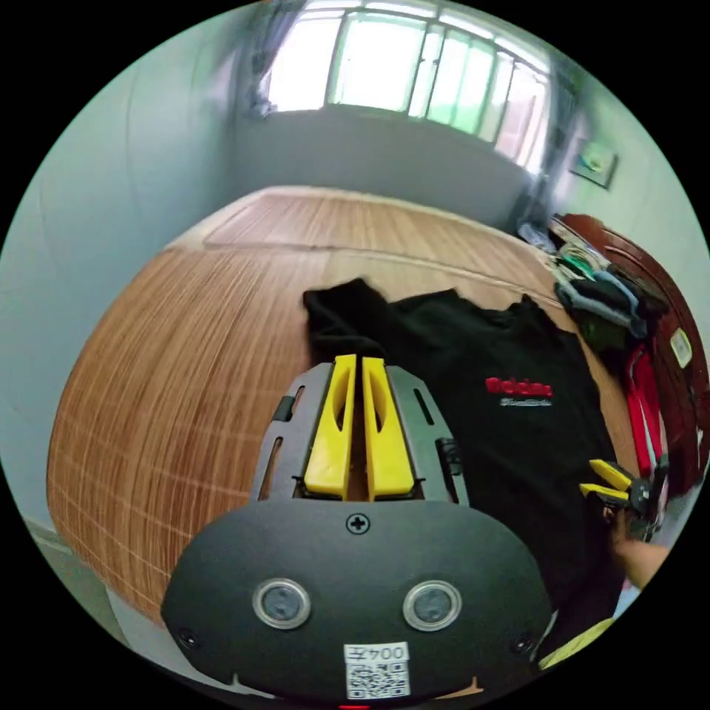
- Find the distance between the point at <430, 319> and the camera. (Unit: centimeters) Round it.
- Close to 40cm.
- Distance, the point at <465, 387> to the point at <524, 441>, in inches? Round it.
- Roughly 6in.
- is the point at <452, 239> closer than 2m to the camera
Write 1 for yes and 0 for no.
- 1
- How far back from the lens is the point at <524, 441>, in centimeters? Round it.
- Around 27cm.
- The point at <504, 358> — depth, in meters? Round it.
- Depth: 0.37m.
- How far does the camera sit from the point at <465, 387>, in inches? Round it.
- It's about 12in away.
